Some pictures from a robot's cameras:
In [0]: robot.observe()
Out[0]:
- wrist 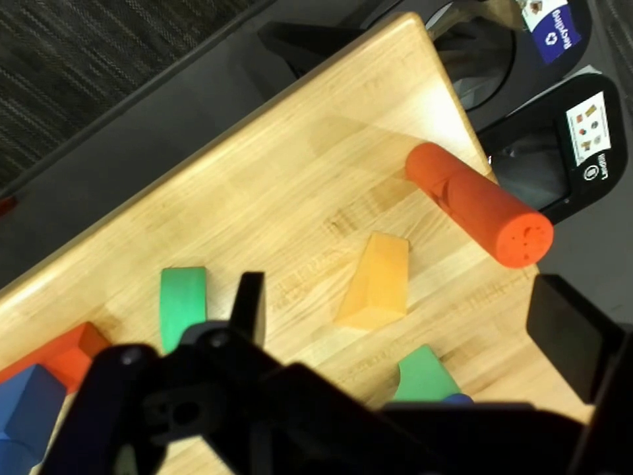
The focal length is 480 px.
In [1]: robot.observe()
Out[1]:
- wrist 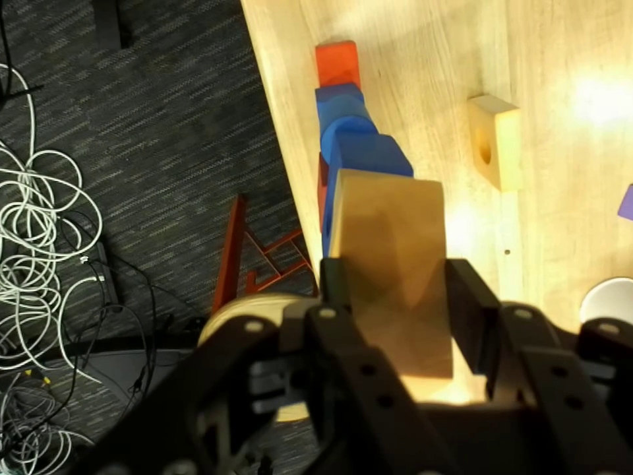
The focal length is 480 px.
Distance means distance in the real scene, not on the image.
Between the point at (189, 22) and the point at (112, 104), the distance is 33 centimeters.
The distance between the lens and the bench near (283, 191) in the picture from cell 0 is 41 centimeters.
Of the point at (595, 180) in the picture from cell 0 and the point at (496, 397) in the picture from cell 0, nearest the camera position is the point at (496, 397) in the picture from cell 0.
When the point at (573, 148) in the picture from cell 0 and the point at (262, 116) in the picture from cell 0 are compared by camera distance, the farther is the point at (573, 148) in the picture from cell 0.
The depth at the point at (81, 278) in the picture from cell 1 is 161 centimeters.
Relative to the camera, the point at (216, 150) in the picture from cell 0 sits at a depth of 39 centimeters.
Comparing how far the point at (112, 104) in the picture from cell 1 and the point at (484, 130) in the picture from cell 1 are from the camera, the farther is the point at (112, 104) in the picture from cell 1.
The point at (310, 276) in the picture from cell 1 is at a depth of 158 centimeters.
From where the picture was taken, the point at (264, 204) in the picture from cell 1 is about 155 centimeters away.
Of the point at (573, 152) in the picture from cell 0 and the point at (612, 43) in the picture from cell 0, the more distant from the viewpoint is the point at (612, 43) in the picture from cell 0.
